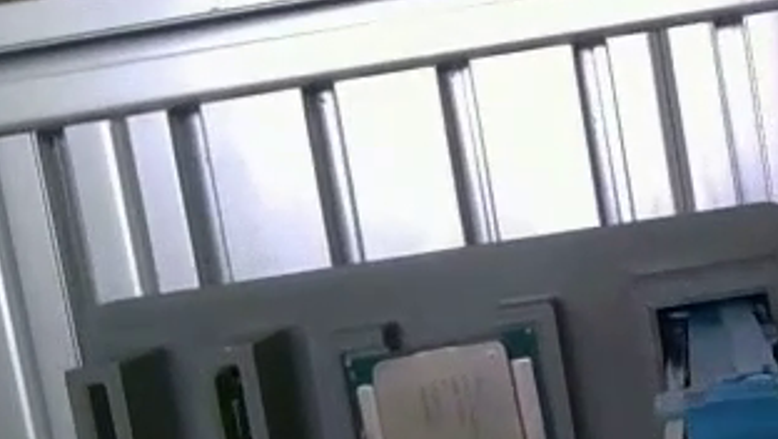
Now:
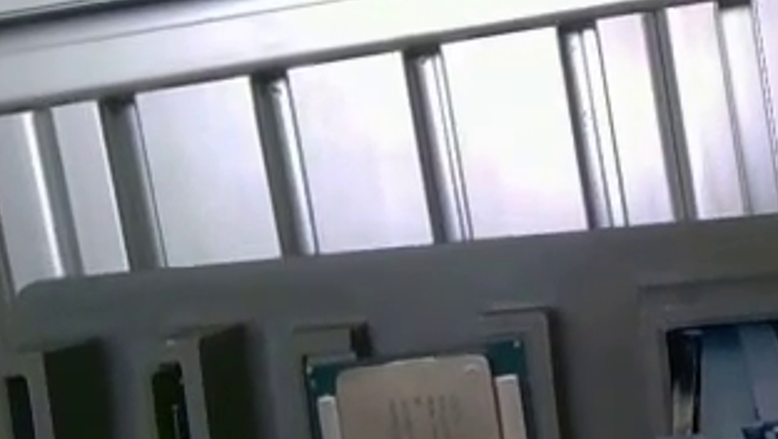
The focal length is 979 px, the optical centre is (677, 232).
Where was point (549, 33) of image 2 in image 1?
[565, 50]
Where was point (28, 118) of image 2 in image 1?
[106, 126]
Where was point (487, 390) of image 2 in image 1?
[505, 372]
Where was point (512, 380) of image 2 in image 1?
[526, 362]
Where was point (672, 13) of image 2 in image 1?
[672, 32]
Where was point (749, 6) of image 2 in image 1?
[741, 26]
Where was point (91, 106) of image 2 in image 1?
[160, 115]
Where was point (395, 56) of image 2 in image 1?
[429, 70]
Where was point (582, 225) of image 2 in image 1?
[593, 219]
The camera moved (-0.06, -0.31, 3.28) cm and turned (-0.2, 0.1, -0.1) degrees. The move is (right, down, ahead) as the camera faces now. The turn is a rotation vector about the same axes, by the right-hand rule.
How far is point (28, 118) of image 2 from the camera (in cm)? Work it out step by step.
Match in image 1: (106, 126)
Lens distortion: too large to triangulate
Estimated depth ~ 24.6 cm
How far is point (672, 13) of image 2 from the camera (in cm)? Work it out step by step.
Match in image 1: (672, 32)
Lens distortion: small
Corrected for the turn = (672, 32) rotated by (0.2, -0.1, 0.1) degrees = (671, 28)
Shift in y = 28 - 13 = 15 px
Pixels from centre = 28 - 232 = -204 px
Depth = (focal length * move down - pixels from centre * move ahead) / shift = (979 * (-0.31) - (-204) * 3.28) / 15 = (-303.49 - (-669.12)) / 15 = 365.63 / 15 = 24.4 cm
